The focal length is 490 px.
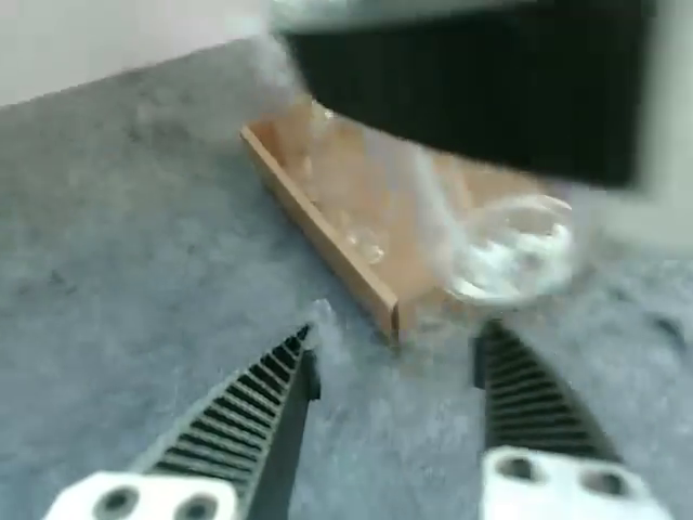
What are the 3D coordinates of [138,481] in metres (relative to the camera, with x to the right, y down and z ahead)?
(-0.032, 0.034, 0.076)

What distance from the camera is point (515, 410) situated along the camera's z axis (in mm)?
93

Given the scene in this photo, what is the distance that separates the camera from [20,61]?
1.222ft

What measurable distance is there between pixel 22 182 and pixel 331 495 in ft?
0.98

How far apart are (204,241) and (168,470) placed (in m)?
0.22

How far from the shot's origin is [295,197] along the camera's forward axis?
9.98 inches

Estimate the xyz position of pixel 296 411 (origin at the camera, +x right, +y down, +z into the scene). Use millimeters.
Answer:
(-11, 34, 110)

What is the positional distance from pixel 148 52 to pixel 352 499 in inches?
14.46

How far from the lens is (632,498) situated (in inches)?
2.95

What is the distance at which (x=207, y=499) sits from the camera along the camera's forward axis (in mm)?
74

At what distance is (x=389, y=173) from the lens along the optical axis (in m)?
0.31

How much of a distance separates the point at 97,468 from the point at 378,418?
132 mm

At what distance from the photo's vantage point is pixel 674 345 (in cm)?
23.0

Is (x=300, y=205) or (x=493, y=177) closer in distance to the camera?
(x=300, y=205)

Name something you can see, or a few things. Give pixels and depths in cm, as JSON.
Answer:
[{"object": "cardboard box", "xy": [325, 233], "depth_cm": 23.7}, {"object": "grey counter", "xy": [130, 237], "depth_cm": 30.2}]

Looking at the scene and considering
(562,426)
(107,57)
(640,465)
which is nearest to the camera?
(562,426)

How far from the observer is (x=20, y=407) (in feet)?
0.81

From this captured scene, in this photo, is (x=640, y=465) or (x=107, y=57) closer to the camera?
(x=640, y=465)
